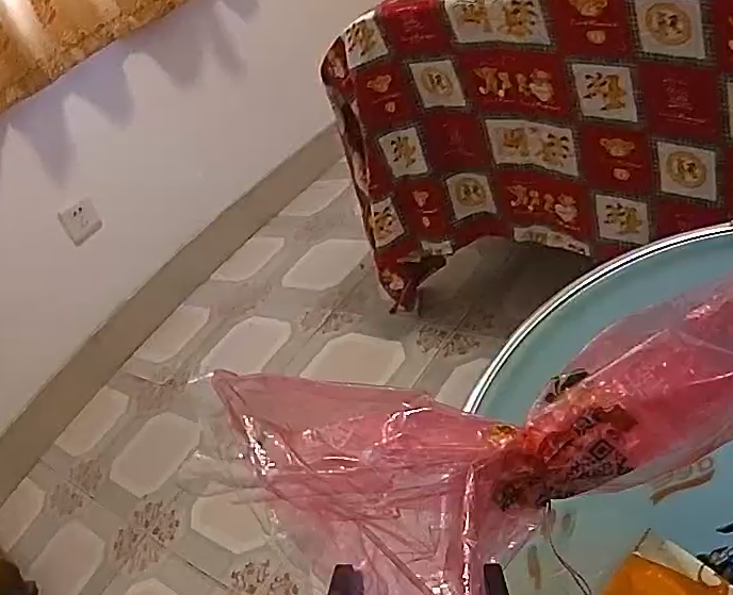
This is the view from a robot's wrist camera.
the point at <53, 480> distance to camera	132 cm
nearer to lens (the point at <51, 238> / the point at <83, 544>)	the point at <83, 544>
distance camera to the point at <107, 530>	113 cm
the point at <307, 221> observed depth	180 cm
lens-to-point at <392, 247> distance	115 cm
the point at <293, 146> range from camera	198 cm
